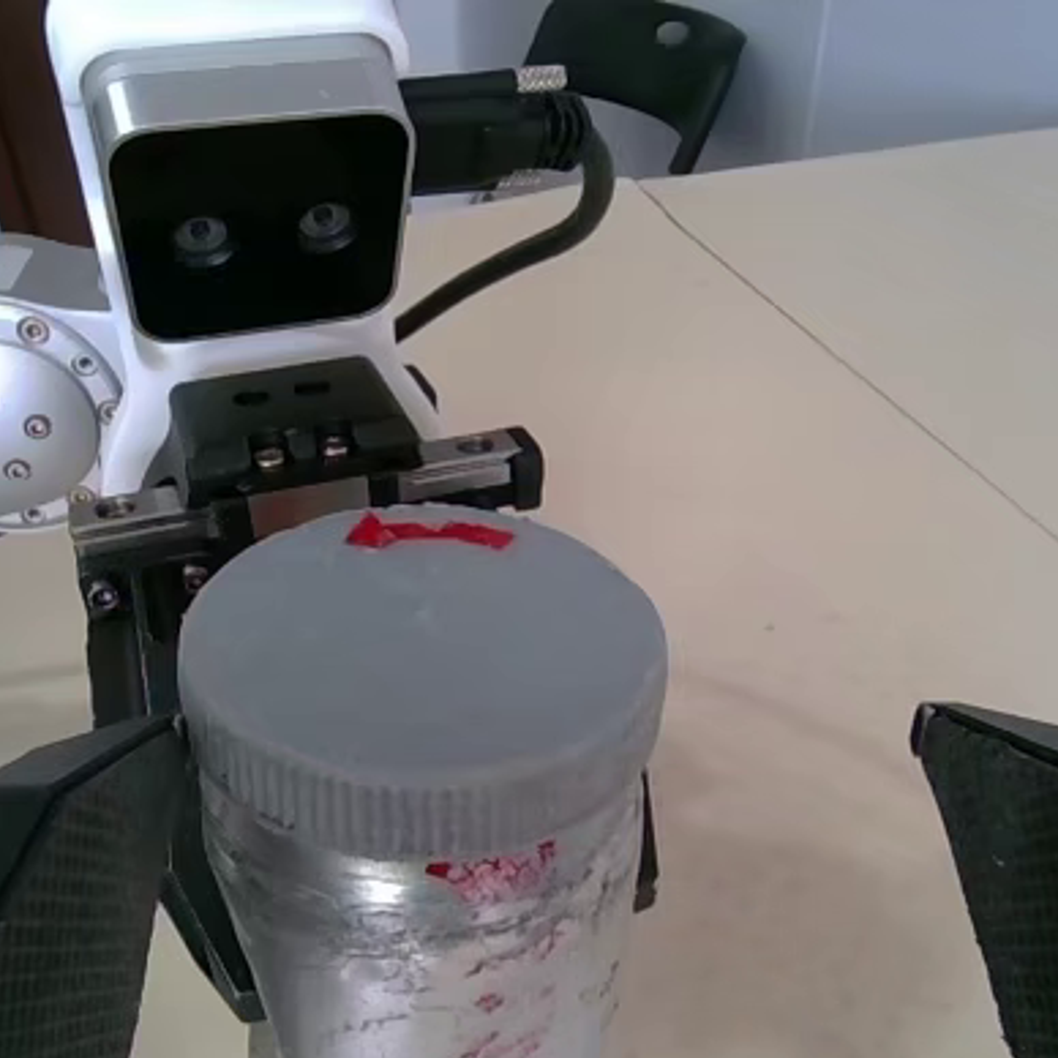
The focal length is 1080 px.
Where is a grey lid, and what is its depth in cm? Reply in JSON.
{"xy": [410, 696], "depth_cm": 9.6}
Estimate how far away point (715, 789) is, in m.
0.299
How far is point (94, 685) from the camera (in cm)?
16.4
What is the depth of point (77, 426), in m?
0.234
